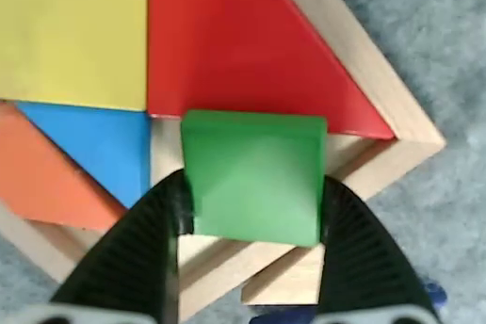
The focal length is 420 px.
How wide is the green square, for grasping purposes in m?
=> 0.036 m
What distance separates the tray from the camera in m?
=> 0.112 m
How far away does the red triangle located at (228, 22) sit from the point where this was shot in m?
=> 0.107 m
